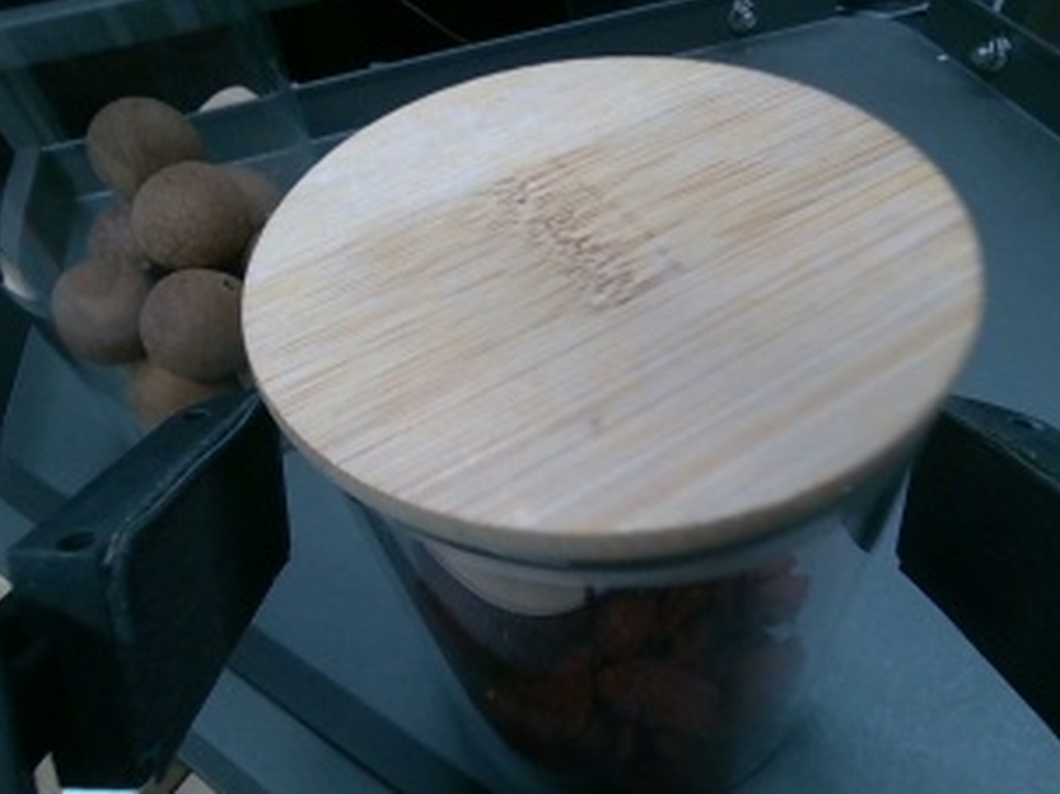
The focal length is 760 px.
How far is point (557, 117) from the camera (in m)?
0.085
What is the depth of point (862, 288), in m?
0.063
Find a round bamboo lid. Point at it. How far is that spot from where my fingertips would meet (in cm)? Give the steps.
Where the fingertips would meet: pixel (586, 432), depth: about 11.2 cm
Round bamboo lid: pixel (613, 281), depth: about 6.6 cm
Ahead = object depth - fingertip depth = 6.6 - 11.2 = -4.6 cm
Right of the fingertips: about -0.1 cm
Down from the fingertips: about -1.7 cm
Distance = sqrt(ahead^2 + right^2 + down^2) = sqrt((-4.6)^2 + (-0.1)^2 + (-1.7)^2) = 4.9 cm
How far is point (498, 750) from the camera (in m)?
0.115
